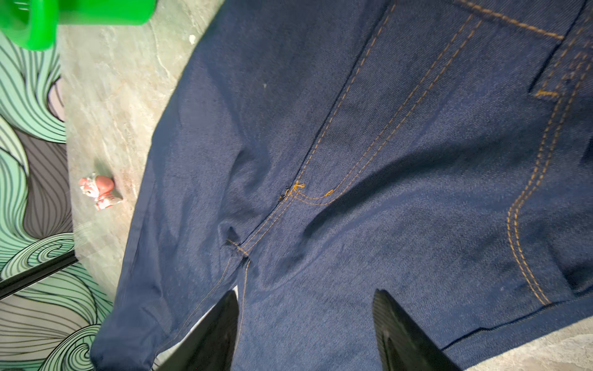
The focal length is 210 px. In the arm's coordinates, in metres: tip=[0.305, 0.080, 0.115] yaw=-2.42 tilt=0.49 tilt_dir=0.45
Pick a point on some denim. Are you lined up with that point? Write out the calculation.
Denim: pixel (371, 150)
Where the gripper would land: (353, 210)
Offset right in the picture ≈ 0.009 m
Offset up in the picture ≈ 0.048 m
Picture right, in the arm's axes = (cos(yaw), sin(yaw)) = (cos(-2.42), sin(-2.42)) = (-0.751, -0.661)
Picture up, in the arm's axes = (-sin(yaw), cos(yaw)) = (0.661, -0.751)
Move = offset right × picture right + offset up × picture up = 0.009 × (-0.751, -0.661) + 0.048 × (0.661, -0.751) = (0.025, -0.042) m
Goal = tip + move = (0.305, 0.080) + (0.025, -0.042) = (0.330, 0.038) m
Length of the move = √(0.025² + (-0.042)²) = 0.049 m
Lined up (within 0.02 m)? 0.049 ≥ 0.02, so no
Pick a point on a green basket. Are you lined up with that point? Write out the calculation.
Green basket: pixel (56, 10)
Where the gripper would land: (353, 210)
Offset right in the picture ≈ -0.199 m
Offset up in the picture ≈ 0.137 m
Picture right, in the arm's axes = (cos(yaw), sin(yaw)) = (cos(-2.42), sin(-2.42)) = (-0.751, -0.661)
Picture up, in the arm's axes = (-sin(yaw), cos(yaw)) = (0.661, -0.751)
Move = offset right × picture right + offset up × picture up = -0.199 × (-0.751, -0.661) + 0.137 × (0.661, -0.751) = (0.240, 0.029) m
Goal = tip + move = (0.305, 0.080) + (0.240, 0.029) = (0.545, 0.109) m
Length of the move = √(0.240² + 0.029²) = 0.242 m
Lined up (within 0.02 m)? 0.242 ≥ 0.02, so no
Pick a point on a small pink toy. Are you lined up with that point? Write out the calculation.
Small pink toy: pixel (97, 186)
Where the gripper would land: (353, 210)
Offset right in the picture ≈ -0.425 m
Offset up in the picture ≈ -0.042 m, ignoring height (the point only appears above the landing spot because of the viewpoint)
Picture right, in the arm's axes = (cos(yaw), sin(yaw)) = (cos(-2.42), sin(-2.42)) = (-0.751, -0.661)
Picture up, in the arm's axes = (-sin(yaw), cos(yaw)) = (0.661, -0.751)
Move = offset right × picture right + offset up × picture up = -0.425 × (-0.751, -0.661) + (-0.042) × (0.661, -0.751) = (0.291, 0.312) m
Goal = tip + move = (0.305, 0.080) + (0.291, 0.312) = (0.596, 0.392) m
Length of the move = √(0.291² + 0.312²) = 0.427 m
Lined up (within 0.02 m)? 0.427 ≥ 0.02, so no
